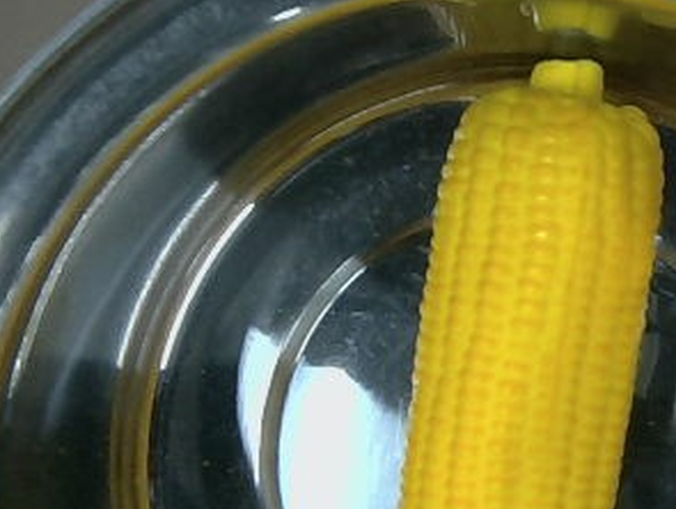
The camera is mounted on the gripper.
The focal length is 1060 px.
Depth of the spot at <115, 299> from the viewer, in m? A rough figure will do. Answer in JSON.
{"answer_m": 0.24}
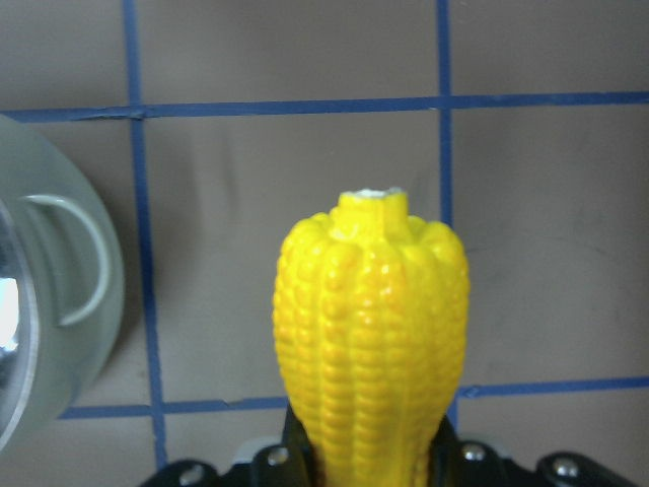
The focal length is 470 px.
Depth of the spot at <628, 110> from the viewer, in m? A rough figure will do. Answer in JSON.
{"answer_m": 0.38}
